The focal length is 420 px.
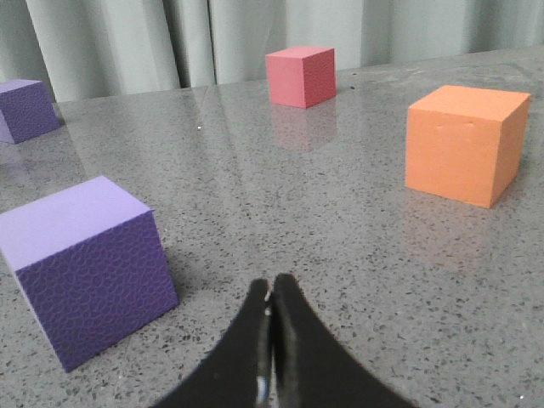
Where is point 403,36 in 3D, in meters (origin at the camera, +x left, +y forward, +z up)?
(-0.218, 0.688, 0.257)

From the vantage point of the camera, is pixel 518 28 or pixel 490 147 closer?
pixel 490 147

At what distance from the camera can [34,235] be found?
0.620 ft

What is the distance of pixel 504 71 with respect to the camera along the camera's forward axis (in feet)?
1.839

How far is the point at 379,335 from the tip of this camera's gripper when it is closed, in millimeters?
99

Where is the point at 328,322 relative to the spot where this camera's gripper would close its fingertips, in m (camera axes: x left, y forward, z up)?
(-0.026, 0.089, -0.031)

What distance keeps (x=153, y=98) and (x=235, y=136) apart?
0.234 m

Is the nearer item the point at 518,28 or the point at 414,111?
the point at 414,111

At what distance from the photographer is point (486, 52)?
660mm

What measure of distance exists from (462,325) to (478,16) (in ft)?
2.057

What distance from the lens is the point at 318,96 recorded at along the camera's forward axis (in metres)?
0.518

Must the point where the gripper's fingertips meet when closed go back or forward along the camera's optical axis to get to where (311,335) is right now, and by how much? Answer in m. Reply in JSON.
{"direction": "back", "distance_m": 0.034}

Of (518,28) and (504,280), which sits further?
(518,28)

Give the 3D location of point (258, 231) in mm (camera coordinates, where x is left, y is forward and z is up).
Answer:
(7, 282, -25)

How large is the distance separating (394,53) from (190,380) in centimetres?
72.2

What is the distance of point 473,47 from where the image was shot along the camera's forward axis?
2.253ft

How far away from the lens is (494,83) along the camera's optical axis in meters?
0.517

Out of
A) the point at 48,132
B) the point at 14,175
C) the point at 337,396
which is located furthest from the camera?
the point at 48,132

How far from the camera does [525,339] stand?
18.6 cm

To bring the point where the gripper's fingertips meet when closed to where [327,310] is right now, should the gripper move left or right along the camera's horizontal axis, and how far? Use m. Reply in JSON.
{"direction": "right", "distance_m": 0.027}

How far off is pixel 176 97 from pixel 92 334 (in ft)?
1.535

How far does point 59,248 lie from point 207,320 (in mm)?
80

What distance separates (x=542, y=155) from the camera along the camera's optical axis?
0.336 meters

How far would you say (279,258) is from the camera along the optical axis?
25.4cm

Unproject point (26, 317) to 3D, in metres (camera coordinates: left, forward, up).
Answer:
(0.133, 0.232, -0.068)

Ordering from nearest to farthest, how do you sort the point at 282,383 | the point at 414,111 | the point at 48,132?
the point at 282,383
the point at 414,111
the point at 48,132

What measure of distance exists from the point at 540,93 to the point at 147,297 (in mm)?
476
